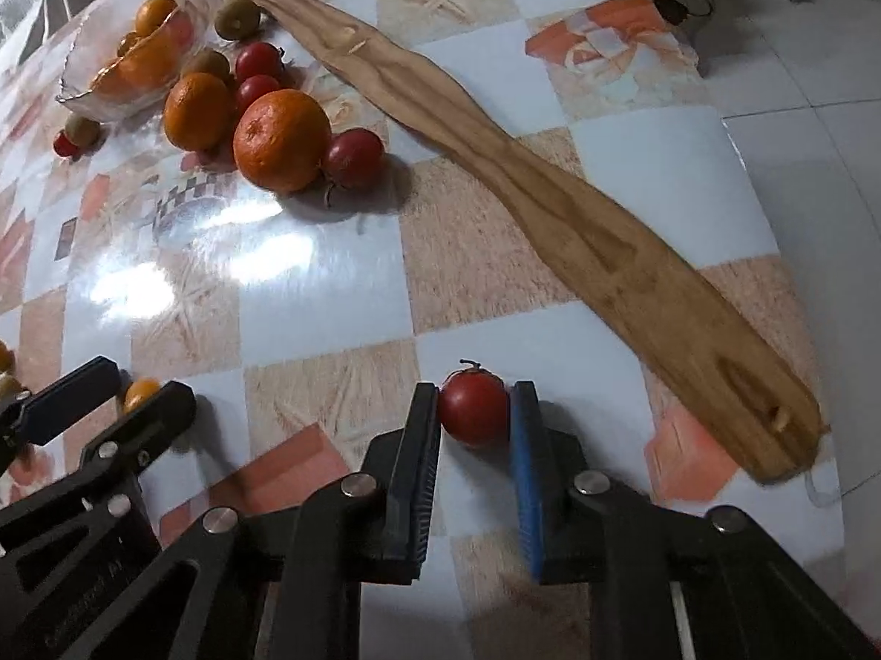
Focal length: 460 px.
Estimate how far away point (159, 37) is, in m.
0.168
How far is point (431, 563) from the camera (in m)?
0.120
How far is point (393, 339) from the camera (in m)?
0.143
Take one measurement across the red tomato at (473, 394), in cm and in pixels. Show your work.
Actual span ≈ 2.4 cm
Edge pixels: (473, 361), (473, 449)
Span in the image = 449 - 361 = 88 px
